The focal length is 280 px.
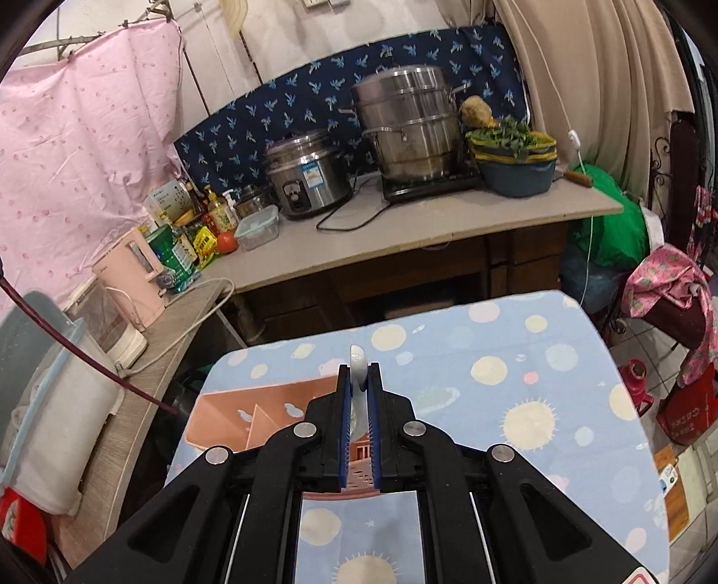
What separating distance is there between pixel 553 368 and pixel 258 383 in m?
0.445

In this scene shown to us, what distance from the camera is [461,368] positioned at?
1.124 feet

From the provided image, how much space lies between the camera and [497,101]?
751 mm

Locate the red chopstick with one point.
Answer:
[74,350]

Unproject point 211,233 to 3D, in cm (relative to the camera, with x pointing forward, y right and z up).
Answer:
(93.4, -54.2, 22.2)

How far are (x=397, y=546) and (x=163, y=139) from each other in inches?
55.62

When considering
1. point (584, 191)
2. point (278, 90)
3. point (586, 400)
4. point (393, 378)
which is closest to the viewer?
point (586, 400)

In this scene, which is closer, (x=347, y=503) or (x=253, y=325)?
(x=347, y=503)

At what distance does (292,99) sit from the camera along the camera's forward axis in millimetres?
876

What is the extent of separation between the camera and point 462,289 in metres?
1.008

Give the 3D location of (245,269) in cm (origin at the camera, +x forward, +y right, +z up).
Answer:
(74.4, -31.4, 6.4)

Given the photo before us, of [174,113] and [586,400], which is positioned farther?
[174,113]

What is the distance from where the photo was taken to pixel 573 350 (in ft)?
0.963

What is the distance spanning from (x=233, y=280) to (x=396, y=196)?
495mm

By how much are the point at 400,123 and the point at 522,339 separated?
580mm

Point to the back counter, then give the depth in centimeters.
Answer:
(403, 224), 65.4 centimeters

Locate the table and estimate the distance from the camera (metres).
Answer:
[542, 390], 0.273 metres

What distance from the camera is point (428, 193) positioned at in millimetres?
732

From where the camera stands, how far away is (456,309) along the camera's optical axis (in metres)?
0.431

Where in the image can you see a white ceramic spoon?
(358, 362)

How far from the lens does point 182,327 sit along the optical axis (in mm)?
550
